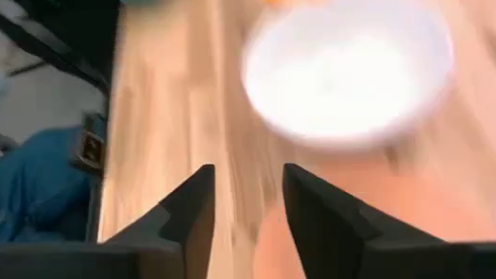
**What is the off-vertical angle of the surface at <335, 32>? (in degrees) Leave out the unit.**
31

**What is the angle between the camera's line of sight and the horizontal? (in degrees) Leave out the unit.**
61

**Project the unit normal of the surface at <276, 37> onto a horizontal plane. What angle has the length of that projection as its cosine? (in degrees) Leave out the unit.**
30

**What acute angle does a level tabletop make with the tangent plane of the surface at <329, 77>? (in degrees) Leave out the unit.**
9

